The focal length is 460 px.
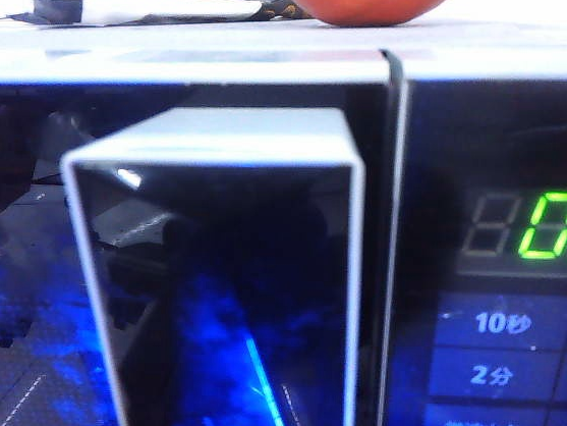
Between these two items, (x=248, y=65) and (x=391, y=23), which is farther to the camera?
(x=391, y=23)

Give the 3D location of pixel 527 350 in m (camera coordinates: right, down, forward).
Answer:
(0.051, 0.028, 0.095)

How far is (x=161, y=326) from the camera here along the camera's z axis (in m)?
0.065

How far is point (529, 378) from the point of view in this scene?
0.098 metres

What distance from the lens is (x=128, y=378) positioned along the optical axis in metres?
0.069

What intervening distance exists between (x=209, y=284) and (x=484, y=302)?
59mm

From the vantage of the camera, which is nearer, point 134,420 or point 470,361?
point 134,420

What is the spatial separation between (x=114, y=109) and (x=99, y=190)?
0.034 metres

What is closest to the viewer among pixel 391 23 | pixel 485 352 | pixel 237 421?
pixel 237 421

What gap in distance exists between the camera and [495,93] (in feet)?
0.250

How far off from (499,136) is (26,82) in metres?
0.085

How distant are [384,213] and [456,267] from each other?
1.8 cm

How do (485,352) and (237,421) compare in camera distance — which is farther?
(485,352)

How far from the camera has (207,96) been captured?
83 millimetres

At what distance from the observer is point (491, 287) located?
91 mm

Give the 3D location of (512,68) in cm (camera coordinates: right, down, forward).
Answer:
(3.8, -2.4, 7.6)

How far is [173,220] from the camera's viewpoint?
0.189 ft

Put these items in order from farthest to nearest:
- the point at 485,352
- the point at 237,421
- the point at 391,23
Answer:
the point at 391,23 → the point at 485,352 → the point at 237,421

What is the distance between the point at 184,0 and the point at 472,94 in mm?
189

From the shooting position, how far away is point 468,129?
7.9 centimetres

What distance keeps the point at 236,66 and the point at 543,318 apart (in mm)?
78

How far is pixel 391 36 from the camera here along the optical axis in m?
0.127

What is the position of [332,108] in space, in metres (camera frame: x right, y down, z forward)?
(0.009, -0.018, 0.081)
